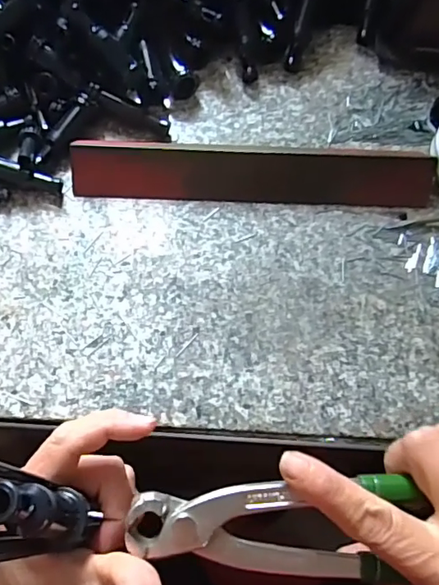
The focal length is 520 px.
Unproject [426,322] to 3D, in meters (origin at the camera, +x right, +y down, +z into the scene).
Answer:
(0.140, 0.022, 0.365)

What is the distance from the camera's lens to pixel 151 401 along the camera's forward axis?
1.067ft

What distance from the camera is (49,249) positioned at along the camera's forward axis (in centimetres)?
36.4

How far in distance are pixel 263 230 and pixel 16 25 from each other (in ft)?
0.763

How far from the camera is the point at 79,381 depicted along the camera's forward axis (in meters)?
0.326

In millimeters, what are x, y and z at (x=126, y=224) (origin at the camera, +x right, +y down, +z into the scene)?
(-69, -49, 376)

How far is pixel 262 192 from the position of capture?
39.1 cm

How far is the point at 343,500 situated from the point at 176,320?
0.567 feet

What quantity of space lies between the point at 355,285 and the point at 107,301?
174 mm

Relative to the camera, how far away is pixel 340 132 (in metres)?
0.426

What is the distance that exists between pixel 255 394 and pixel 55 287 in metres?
0.155

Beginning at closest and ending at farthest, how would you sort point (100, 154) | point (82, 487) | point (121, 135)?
point (82, 487) < point (100, 154) < point (121, 135)

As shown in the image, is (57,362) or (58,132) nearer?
(57,362)

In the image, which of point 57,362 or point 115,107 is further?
point 115,107

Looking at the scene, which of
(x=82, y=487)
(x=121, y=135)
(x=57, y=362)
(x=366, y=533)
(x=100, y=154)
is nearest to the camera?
(x=366, y=533)

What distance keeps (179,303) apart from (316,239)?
11.2 centimetres

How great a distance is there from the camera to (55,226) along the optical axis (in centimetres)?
37.1

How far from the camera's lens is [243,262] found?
372 mm

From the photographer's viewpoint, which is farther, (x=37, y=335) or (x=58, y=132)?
(x=58, y=132)

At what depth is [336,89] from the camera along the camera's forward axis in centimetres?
44.5

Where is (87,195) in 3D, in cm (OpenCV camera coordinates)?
(-9.9, -7.2, 38.2)

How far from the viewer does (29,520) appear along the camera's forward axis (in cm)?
17.4

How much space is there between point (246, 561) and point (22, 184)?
0.960 ft
